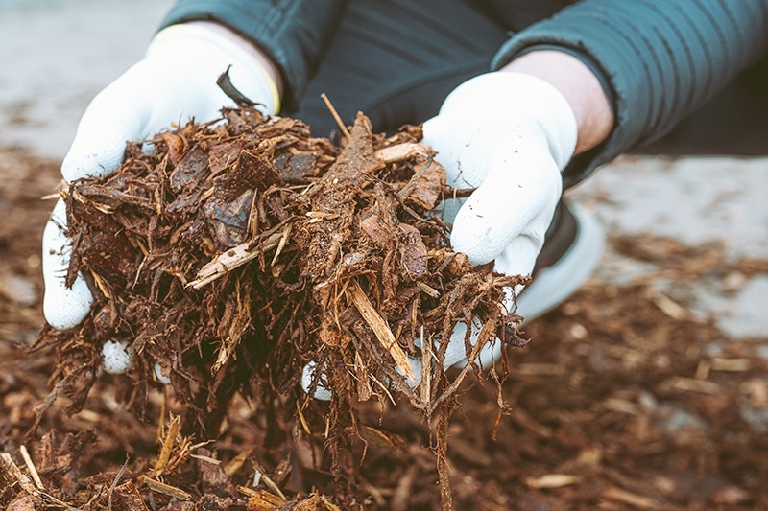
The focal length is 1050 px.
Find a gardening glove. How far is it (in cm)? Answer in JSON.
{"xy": [504, 178], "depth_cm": 57.5}
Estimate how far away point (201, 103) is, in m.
0.698
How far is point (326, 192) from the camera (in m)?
0.554
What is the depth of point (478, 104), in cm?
62.8
